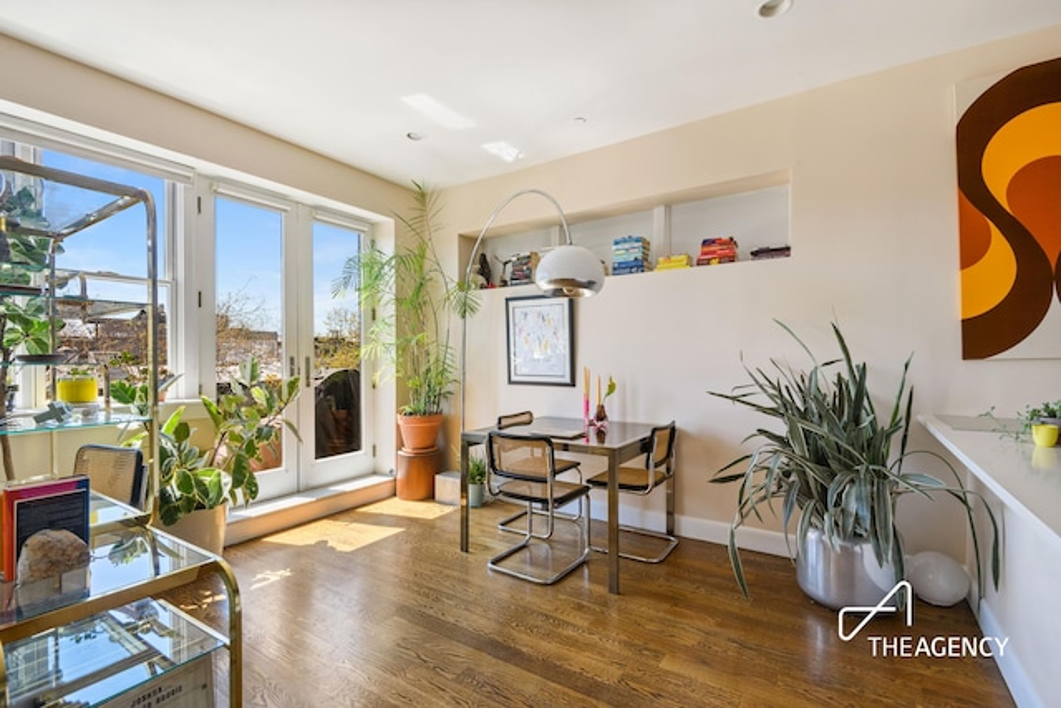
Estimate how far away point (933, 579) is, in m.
2.436
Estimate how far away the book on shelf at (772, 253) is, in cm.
315.0
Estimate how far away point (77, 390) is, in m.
1.552
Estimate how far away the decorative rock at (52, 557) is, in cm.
107.1
